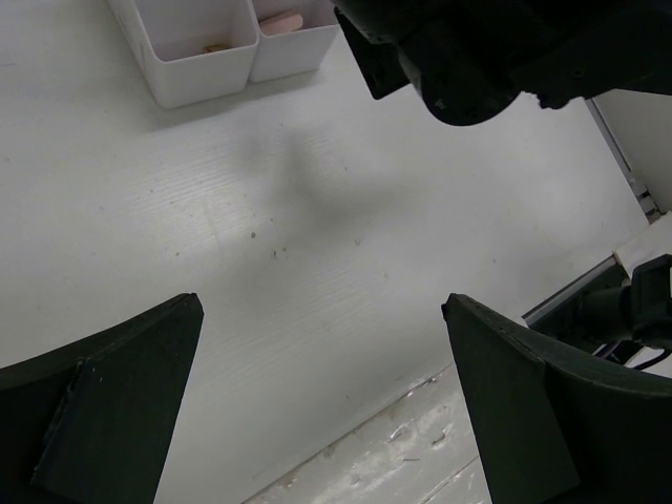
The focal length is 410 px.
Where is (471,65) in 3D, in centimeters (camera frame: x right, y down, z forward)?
(6.1, -8.8, 18.7)

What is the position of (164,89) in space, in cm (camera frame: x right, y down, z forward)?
(-15.5, -14.9, 36.1)

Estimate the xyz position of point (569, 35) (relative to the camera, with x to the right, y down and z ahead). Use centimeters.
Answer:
(8.7, -8.4, 15.3)

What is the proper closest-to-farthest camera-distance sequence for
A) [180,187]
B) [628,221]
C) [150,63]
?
[150,63] → [180,187] → [628,221]

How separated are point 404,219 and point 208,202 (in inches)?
8.29

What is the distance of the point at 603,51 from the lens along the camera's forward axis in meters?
0.15

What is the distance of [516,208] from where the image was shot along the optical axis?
527mm

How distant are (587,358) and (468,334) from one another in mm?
42

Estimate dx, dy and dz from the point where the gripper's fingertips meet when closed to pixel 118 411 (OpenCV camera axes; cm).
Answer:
(-4.6, 1.9, -5.5)

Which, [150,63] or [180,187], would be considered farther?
[180,187]

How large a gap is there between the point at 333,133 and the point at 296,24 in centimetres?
11.4

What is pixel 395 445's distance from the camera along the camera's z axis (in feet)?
1.30

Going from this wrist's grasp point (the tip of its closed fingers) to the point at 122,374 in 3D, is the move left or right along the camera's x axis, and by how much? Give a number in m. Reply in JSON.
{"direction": "left", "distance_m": 0.046}

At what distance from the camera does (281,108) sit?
43.8 centimetres

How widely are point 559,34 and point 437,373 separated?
1.136ft

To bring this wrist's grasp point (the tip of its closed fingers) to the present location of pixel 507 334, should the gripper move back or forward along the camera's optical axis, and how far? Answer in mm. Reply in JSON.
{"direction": "back", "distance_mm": 49}

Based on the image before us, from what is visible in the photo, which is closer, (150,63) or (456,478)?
(150,63)

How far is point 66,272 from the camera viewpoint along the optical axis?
33.2 cm

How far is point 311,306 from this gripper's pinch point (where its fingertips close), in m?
0.25

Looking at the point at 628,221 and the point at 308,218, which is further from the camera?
the point at 628,221

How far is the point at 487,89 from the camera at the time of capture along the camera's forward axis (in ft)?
0.64

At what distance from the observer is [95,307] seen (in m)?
0.33

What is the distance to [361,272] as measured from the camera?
42.7cm

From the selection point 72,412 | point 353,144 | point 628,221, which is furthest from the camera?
point 628,221

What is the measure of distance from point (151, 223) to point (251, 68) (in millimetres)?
178

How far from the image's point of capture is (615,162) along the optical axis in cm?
62.7

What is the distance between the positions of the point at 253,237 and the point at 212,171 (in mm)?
75
